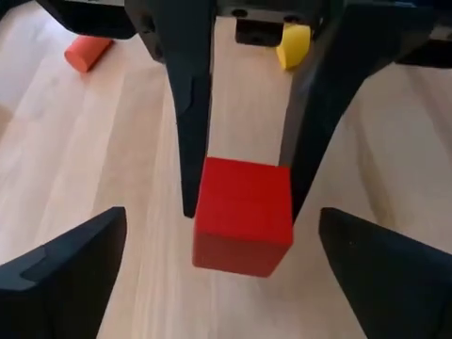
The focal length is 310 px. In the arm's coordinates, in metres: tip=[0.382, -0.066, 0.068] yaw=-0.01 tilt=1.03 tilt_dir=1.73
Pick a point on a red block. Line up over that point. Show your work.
Red block: at (243, 221)
Where the gripper would land: (222, 225)
Gap right in the image ~ 0.009 m
Gap up in the image ~ -0.007 m
Image right, in the arm's axes = (cos(yaw), sin(yaw)) = (cos(-0.01), sin(-0.01)) = (1.000, -0.010)
Image up, in the arm's axes = (-sin(yaw), cos(yaw)) = (0.010, 1.000)
Move = gap right * image right + gap up * image up = 0.009 * (1.000, -0.010) + (-0.007) * (0.010, 1.000) = (0.009, -0.007) m
New position = tip + move = (0.382, -0.066) + (0.009, -0.007) = (0.391, -0.073) m
Distance to move = sqrt(0.009**2 + (-0.007)**2) = 0.011 m
Lined up before the move (within 0.02 m)? 0.011 < 0.02, so yes
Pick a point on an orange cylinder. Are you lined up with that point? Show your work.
Orange cylinder: at (84, 52)
Where the gripper would land: (222, 225)
Gap right in the image ~ -0.148 m
Gap up in the image ~ 0.254 m
Image right, in the arm's axes = (cos(yaw), sin(yaw)) = (cos(-0.01), sin(-0.01)) = (1.000, -0.010)
Image up, in the arm's axes = (-sin(yaw), cos(yaw)) = (0.010, 1.000)
Move = gap right * image right + gap up * image up = -0.148 * (1.000, -0.010) + 0.254 * (0.010, 1.000) = (-0.145, 0.255) m
New position = tip + move = (0.382, -0.066) + (-0.145, 0.255) = (0.237, 0.189) m
Distance to move = sqrt((-0.145)**2 + 0.255**2) = 0.293 m
Lined up (within 0.02 m)? 0.293 >= 0.02, so no
